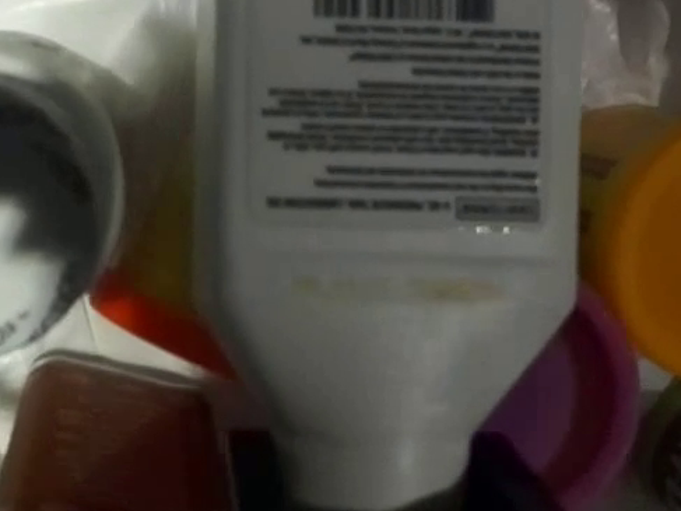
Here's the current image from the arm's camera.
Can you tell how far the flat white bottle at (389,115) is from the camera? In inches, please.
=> 5.5 inches.
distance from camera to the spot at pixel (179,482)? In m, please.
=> 0.161 metres.
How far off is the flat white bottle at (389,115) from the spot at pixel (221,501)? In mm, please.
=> 64 millimetres.
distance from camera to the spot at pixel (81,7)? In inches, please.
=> 8.2 inches.
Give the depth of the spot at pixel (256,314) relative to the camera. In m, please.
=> 0.140 metres.
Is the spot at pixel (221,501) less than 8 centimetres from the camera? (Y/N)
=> N.
